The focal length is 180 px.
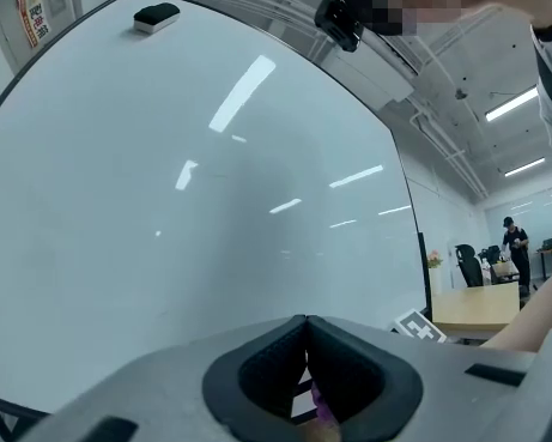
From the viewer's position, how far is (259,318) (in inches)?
9.25

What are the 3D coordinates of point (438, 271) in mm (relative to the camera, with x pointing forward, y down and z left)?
(1038, 394, -1249)

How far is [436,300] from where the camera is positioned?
0.880 m

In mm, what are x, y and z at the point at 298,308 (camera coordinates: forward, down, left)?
(269, 140, -34)

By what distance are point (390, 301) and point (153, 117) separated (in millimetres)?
639

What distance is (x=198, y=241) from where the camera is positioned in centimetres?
22.3

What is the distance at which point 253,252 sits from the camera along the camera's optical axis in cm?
25.7

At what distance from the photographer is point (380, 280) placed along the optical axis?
398mm

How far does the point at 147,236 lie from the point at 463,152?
4.077m

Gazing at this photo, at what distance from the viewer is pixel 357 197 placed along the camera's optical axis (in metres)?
0.431

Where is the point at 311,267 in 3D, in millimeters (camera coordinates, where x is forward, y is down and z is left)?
(302, 81, -61)

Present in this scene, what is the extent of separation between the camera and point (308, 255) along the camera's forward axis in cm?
30.5

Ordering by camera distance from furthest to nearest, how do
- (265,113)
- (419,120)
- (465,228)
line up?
(465,228), (419,120), (265,113)

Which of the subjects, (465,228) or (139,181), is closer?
(139,181)

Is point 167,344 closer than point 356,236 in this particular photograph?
Yes

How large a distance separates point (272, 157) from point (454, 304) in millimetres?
1259

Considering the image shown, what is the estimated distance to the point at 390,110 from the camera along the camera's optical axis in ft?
7.456

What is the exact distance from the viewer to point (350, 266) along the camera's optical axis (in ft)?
1.161

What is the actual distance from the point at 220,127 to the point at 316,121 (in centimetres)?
26.3

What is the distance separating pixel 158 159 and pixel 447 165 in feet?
16.320

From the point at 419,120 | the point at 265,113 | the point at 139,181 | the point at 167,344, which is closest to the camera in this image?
the point at 167,344

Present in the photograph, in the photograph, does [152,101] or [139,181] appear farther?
[152,101]

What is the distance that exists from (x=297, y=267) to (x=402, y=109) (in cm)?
329.1
